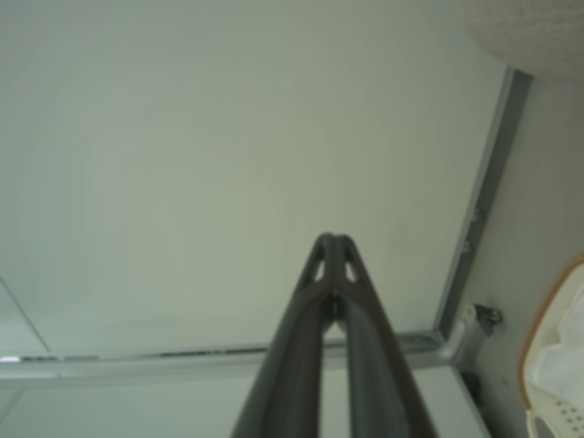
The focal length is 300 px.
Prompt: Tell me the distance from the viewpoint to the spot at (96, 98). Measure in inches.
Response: 22.2

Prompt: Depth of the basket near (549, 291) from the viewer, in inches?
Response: 14.3

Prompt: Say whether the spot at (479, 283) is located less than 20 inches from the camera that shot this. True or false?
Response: False

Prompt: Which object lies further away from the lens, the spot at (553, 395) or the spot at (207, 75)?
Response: spot at (207, 75)

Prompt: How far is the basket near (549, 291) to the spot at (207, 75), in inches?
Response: 25.4

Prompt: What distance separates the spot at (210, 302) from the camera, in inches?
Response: 31.8

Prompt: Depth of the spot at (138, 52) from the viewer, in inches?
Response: 20.9

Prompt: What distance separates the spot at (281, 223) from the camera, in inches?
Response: 27.6

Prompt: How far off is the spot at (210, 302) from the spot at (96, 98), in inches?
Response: 20.4

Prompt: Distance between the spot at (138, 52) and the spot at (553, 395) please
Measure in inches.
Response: 34.3

